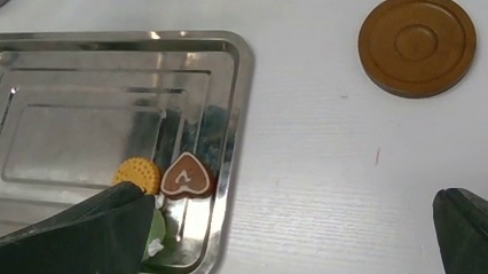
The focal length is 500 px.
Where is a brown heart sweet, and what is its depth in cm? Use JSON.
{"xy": [189, 181], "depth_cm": 46.3}
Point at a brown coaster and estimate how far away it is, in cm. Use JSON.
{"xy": [418, 36], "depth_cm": 46.8}
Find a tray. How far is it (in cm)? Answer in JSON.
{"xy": [78, 101], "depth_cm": 53.4}
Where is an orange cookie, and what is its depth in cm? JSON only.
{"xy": [142, 170], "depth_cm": 47.6}
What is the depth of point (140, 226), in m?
0.14
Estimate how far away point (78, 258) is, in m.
0.10
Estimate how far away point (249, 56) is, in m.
0.50
